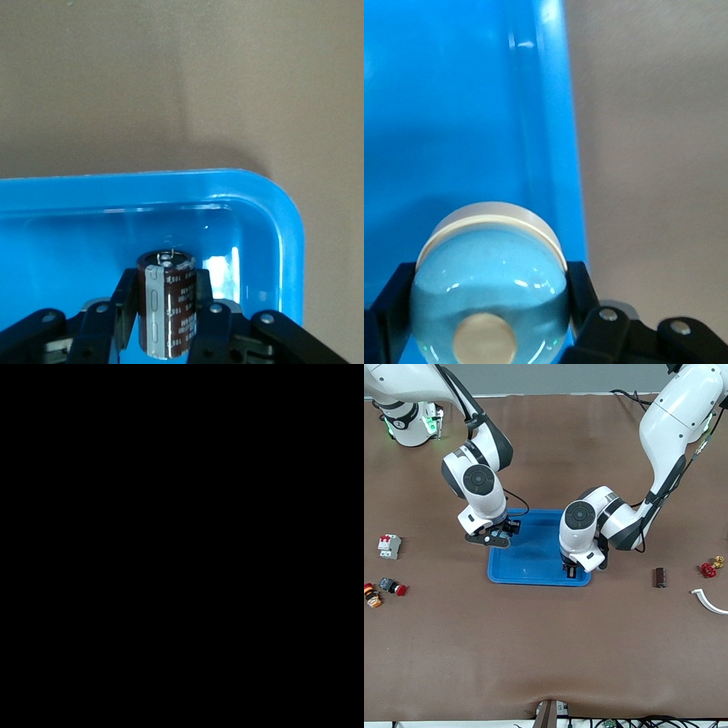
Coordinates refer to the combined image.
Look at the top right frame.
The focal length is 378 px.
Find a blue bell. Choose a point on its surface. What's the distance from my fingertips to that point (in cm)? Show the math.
Where the fingertips would meet: at (491, 277), depth ≈ 16.4 cm
Blue bell: at (488, 290), depth ≈ 11.9 cm
Forward = object depth - fingertip depth = 11.9 - 16.4 = -4.5 cm
Right of the fingertips ≈ 0.2 cm
Down from the fingertips ≈ -1.2 cm
Straight-line distance = sqrt(forward^2 + right^2 + down^2) = sqrt((-4.5)^2 + 0.2^2 + (-1.2)^2) = 4.7 cm
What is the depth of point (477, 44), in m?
0.203
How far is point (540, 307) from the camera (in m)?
0.121
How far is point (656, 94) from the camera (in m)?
0.215
